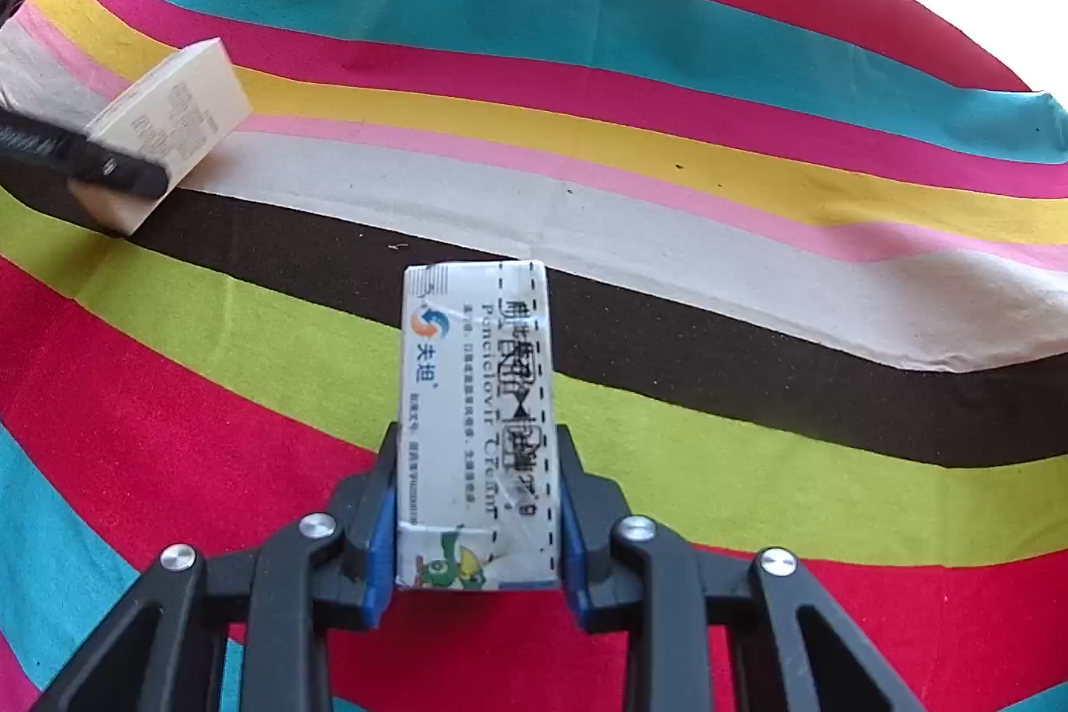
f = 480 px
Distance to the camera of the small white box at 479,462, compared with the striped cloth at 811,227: closer.
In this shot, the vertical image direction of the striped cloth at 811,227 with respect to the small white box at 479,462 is up.
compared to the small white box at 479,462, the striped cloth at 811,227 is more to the right in this shot.
